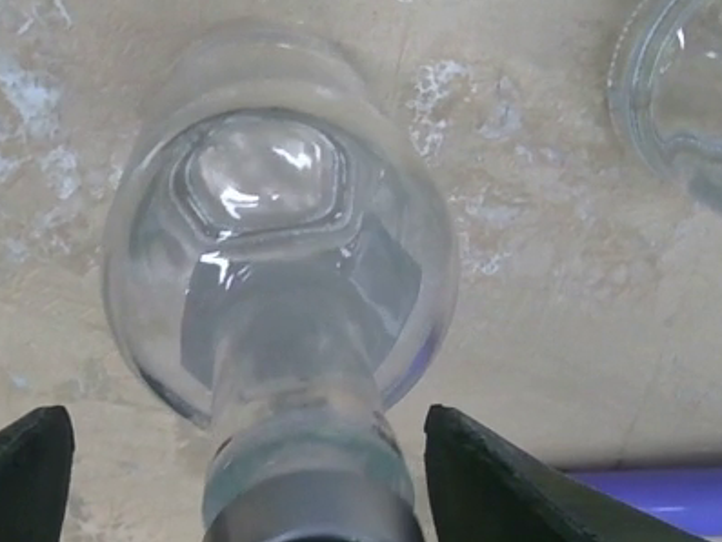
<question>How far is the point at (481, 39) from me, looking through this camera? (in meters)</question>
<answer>The z-distance from the camera to the point at (481, 39) is 0.318 meters.</answer>
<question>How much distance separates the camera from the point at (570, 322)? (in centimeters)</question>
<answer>The point at (570, 322) is at a depth of 37.6 centimeters.</answer>
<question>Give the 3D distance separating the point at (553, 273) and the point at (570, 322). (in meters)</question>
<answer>As the crow flies, the point at (553, 273) to the point at (570, 322) is 0.027 meters.</answer>
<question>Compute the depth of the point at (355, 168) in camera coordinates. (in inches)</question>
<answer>The point at (355, 168) appears at a camera distance of 6.2 inches.</answer>
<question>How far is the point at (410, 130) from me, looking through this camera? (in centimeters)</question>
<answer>The distance between the lens and the point at (410, 130) is 32.8 centimeters.</answer>
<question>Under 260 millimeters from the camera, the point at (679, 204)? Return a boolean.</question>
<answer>false</answer>
